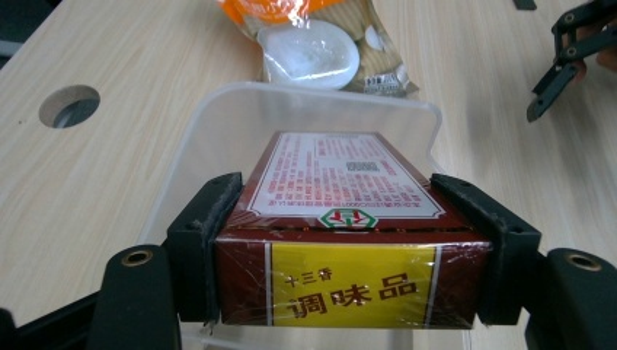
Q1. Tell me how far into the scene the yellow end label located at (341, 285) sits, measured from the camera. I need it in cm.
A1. 6.7

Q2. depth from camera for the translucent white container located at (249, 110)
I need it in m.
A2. 0.179

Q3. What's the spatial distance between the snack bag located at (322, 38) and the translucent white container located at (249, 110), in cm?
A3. 13.9

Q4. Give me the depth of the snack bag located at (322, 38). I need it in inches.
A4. 11.0

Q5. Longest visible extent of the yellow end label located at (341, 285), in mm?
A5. 34

